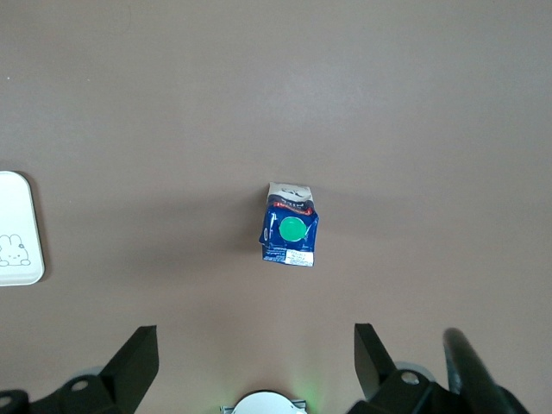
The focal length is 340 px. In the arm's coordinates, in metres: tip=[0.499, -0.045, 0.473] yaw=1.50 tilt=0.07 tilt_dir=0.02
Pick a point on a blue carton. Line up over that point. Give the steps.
Blue carton: pixel (288, 236)
Spot straight below the gripper: (266, 210)
Offset right in the picture ≈ 0.029 m
Offset up in the picture ≈ -0.030 m
Picture right, in the arm's axes = (cos(yaw), sin(yaw)) = (cos(1.50), sin(1.50)) = (0.071, 0.997)
Picture up, in the arm's axes = (-sin(yaw), cos(yaw)) = (-0.997, 0.071)
Move = offset right · picture right + offset up · picture up = 0.029 · (0.071, 0.997) + (-0.030) · (-0.997, 0.071) = (0.032, 0.027) m
Goal = tip + move = (0.499, -0.045) + (0.032, 0.027) = (0.531, -0.018) m
Distance to move = √(0.032² + 0.027²) = 0.042 m
Lined up to begin with (within 0.02 m)? 0.042 ≥ 0.02, so no
